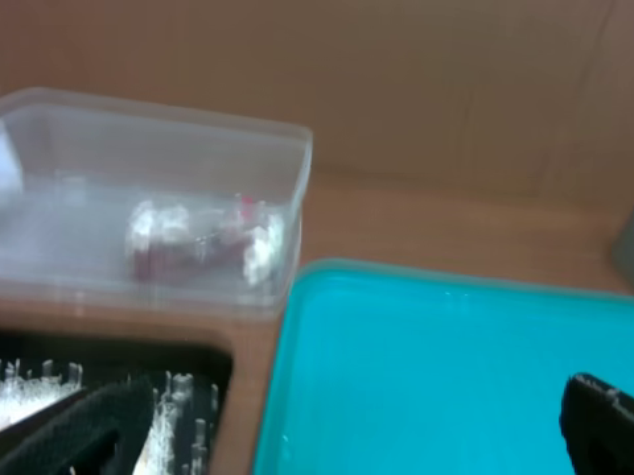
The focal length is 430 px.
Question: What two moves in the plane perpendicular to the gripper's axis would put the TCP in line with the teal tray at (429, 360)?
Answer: 6.1 centimeters right, then 18.4 centimeters down

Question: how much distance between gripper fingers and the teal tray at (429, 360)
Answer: 28.9 centimeters

